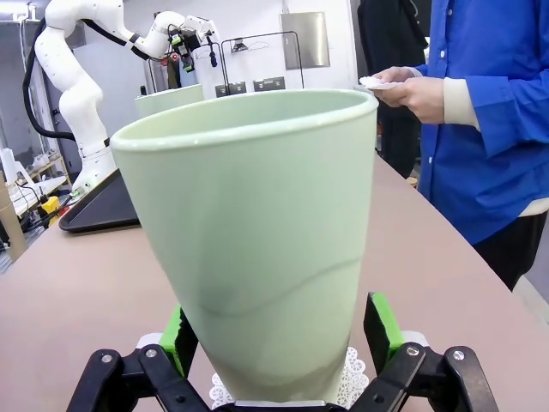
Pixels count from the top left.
How far is the surface at (274, 18) from me, looking through this camera (metres)?
Approximately 3.592 m
Checking: how far is the surface at (346, 262) from my camera right now (metres)?
Approximately 0.082 m
From the camera's viewpoint, is the surface at (176, 242) closer in than the surface at (263, 32)? True or false?
True
Which of these is closer to the viewer: the surface at (423, 288) or the surface at (449, 108)?
The surface at (423, 288)
What's the camera depth reading for the surface at (435, 94) (metres)?
Approximately 0.381 m
So how far is the surface at (346, 262) from the surface at (176, 242) (metres)?
Approximately 0.044 m
how far apart the surface at (435, 94) and the surface at (274, 18)
(Unit: metres)
Approximately 4.044 m
